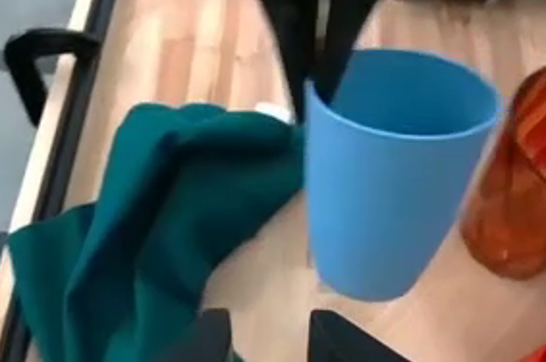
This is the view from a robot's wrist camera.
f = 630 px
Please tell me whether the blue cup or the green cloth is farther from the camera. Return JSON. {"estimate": "green cloth"}
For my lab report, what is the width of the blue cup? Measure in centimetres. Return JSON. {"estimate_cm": 7.6}
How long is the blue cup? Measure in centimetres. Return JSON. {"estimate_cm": 12.7}
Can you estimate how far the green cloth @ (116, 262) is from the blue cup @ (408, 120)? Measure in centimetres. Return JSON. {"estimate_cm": 27.2}
